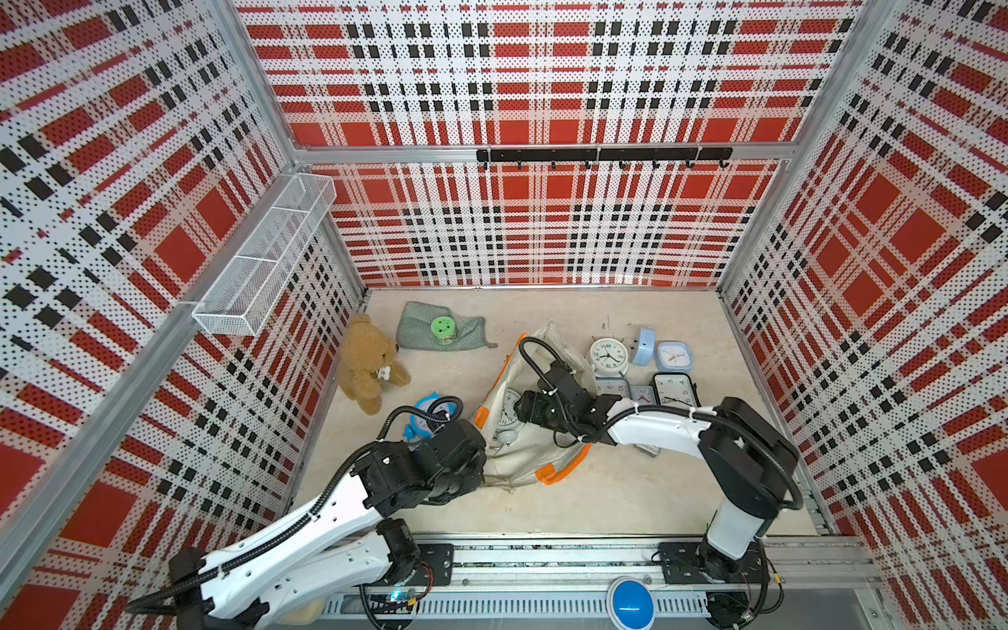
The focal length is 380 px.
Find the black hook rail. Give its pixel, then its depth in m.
(691, 155), 0.895 m
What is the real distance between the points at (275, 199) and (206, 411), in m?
0.443
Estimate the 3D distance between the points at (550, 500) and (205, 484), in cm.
64.4
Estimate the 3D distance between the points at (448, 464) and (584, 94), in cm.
78.6
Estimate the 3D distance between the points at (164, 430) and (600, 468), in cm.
79.8
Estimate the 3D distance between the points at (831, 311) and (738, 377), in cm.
27.3
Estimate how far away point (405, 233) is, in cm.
111.4
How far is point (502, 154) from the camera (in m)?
0.898
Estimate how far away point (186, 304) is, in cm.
62.0
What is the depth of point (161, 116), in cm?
60.2
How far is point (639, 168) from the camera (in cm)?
96.6
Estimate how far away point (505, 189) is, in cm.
101.6
